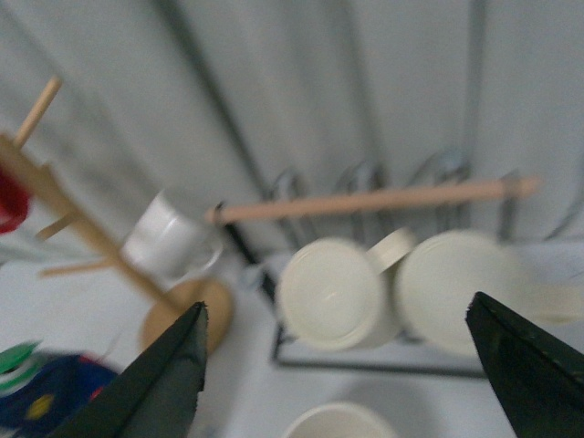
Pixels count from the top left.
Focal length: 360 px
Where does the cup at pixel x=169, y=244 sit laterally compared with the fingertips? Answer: 115 mm left.
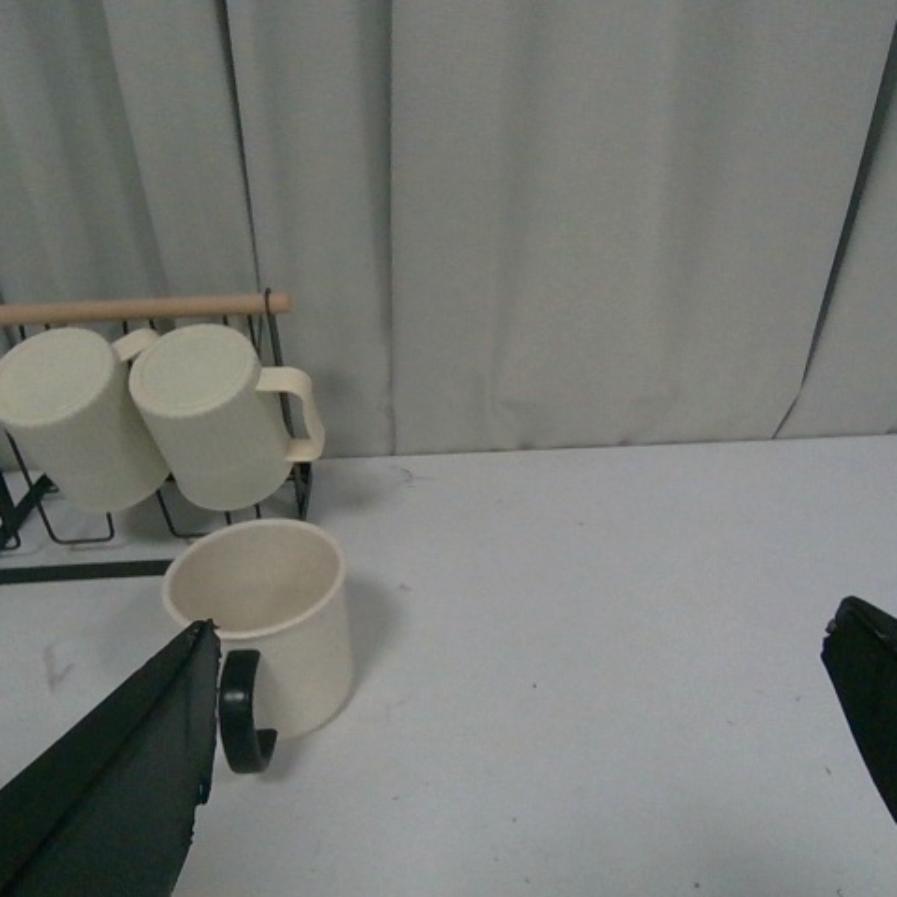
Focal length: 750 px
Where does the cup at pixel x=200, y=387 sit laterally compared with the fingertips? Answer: 142 mm left.
